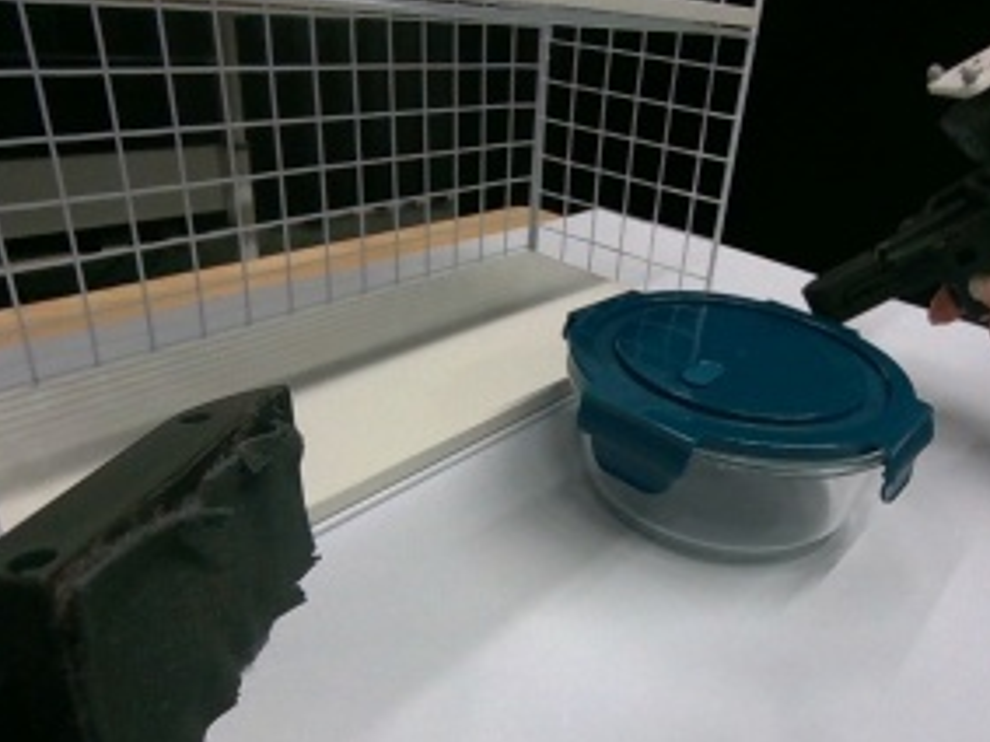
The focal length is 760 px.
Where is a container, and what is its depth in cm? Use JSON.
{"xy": [739, 414], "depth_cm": 28.7}
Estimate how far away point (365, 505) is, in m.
0.31
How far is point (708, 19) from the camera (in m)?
0.38
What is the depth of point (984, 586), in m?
0.32
